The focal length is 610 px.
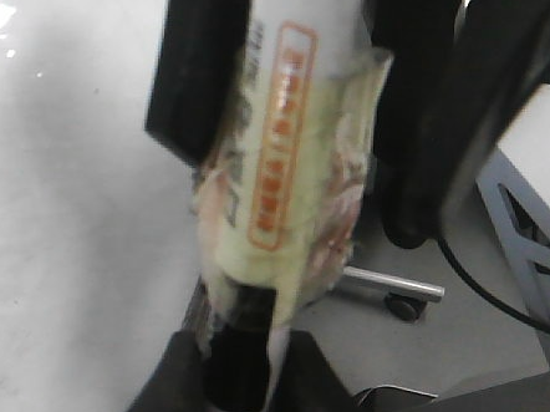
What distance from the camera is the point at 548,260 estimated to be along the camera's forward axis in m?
0.50

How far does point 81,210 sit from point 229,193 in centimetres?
12.7

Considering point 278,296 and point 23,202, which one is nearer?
point 278,296

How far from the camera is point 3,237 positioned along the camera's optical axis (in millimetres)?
182

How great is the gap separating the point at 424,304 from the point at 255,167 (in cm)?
129.1

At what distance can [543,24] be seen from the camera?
7.4 cm

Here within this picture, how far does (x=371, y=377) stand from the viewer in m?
1.25

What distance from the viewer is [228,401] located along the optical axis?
0.340 feet

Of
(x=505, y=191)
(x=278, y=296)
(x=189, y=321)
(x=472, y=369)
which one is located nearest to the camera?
(x=278, y=296)

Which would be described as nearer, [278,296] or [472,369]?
[278,296]

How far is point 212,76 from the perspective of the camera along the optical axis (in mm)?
98

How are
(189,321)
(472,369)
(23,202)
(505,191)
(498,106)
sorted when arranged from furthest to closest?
(472,369), (505,191), (189,321), (23,202), (498,106)

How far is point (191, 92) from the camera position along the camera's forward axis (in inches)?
3.91

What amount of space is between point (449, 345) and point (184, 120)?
4.330ft

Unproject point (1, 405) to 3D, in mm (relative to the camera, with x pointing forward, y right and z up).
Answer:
(171, -77, -56)

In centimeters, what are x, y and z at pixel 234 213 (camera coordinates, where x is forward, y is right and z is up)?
(9.3, -0.6, -0.1)

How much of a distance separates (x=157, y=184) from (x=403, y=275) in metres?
1.17

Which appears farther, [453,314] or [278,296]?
[453,314]

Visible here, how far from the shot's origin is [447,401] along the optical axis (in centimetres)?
75.4

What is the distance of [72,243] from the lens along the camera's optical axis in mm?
200

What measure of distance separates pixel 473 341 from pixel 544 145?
0.96m

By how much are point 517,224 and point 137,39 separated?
14.55 inches

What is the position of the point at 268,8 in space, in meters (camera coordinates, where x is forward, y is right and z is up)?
(0.081, -0.001, 0.026)
